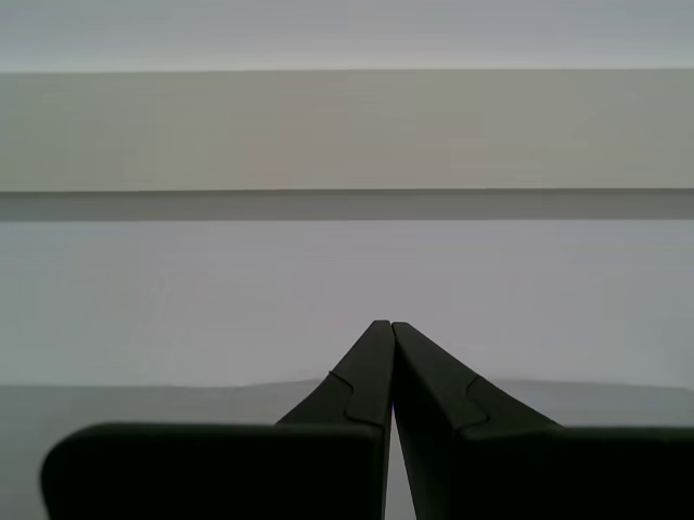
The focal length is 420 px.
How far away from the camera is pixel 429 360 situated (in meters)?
0.080

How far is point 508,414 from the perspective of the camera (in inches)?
2.35

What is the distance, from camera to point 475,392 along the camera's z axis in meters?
0.067

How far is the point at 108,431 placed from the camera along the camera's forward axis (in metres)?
0.035

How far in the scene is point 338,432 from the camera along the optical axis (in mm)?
34

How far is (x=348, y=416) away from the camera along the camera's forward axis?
2.34 inches

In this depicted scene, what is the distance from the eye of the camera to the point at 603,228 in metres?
0.382

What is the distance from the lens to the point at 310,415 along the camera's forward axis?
0.061 m
